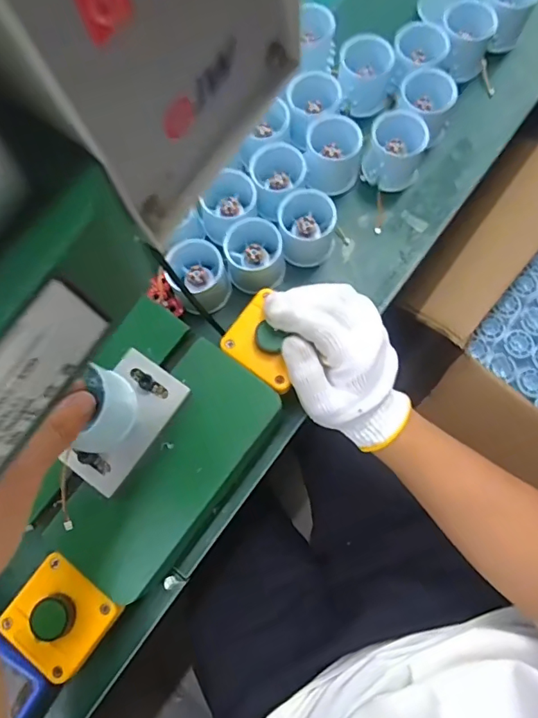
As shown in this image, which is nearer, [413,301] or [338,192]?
[338,192]

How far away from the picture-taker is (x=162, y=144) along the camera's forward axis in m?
0.135

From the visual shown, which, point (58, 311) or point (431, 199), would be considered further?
point (431, 199)

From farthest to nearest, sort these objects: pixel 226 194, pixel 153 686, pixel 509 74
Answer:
pixel 153 686
pixel 509 74
pixel 226 194

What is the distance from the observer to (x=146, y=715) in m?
1.142

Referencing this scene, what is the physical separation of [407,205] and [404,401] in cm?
20.1

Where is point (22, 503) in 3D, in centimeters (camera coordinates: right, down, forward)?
(-12.1, 7.1, 24.0)

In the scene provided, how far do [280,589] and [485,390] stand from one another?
0.400 meters

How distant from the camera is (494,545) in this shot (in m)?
0.417

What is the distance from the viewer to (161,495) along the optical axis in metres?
0.373

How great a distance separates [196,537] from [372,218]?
0.345m

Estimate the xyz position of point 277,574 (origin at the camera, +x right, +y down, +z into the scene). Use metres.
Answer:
(0.010, 0.261, 0.593)

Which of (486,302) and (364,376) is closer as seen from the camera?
(364,376)

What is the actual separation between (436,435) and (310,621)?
0.894 ft

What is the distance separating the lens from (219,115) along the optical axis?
0.151 metres

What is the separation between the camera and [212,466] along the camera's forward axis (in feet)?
1.231

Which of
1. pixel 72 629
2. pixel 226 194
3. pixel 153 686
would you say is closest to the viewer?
pixel 72 629

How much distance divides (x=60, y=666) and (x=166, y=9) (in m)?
0.397

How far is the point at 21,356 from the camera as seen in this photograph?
112mm

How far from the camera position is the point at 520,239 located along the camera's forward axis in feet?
2.621

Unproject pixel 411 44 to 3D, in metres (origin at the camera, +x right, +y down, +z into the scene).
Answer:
(0.144, -0.318, 0.497)

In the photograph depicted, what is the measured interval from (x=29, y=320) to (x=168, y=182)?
64 millimetres

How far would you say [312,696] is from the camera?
0.457 m
